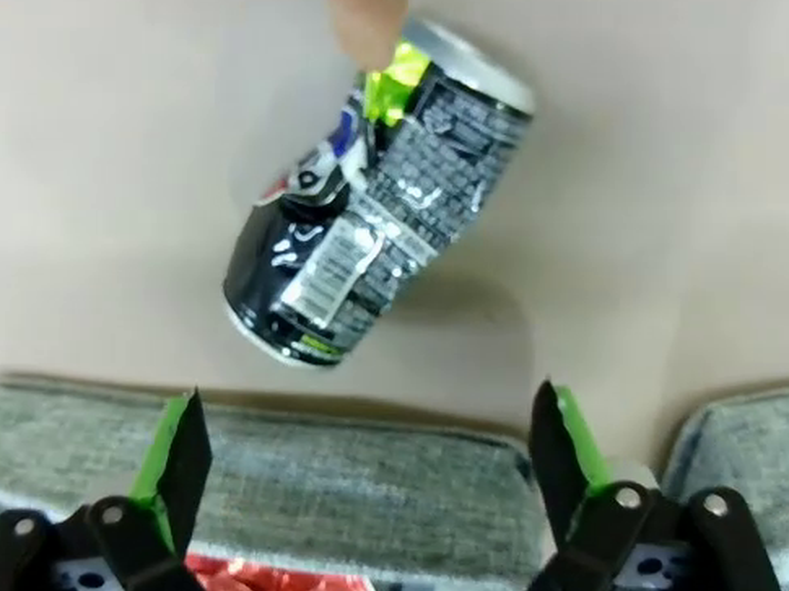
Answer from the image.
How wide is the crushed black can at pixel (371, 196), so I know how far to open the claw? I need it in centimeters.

about 5.1 cm

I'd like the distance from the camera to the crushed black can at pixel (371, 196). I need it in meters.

about 0.174 m

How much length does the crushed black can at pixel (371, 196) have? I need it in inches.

about 4.3 in

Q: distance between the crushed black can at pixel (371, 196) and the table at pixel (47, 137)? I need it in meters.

about 0.147 m

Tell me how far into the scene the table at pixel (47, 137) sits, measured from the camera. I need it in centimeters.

about 23.4 cm

